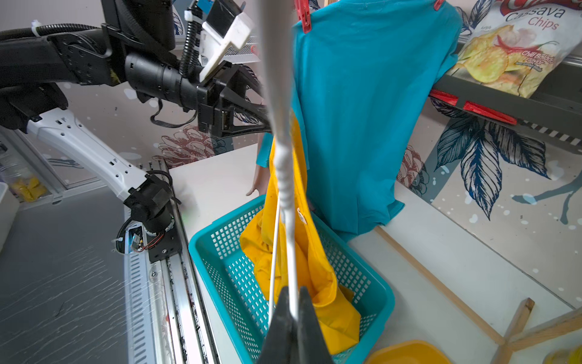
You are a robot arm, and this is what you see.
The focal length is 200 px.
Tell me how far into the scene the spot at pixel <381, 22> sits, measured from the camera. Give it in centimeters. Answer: 34.3 cm
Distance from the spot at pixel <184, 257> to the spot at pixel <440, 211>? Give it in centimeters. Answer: 80.8 cm
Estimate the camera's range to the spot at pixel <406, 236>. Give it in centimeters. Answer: 59.0 cm
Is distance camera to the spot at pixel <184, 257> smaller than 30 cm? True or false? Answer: false
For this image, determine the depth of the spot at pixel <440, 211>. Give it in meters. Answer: 0.700 m
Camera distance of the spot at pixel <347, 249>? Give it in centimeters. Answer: 43.4 cm
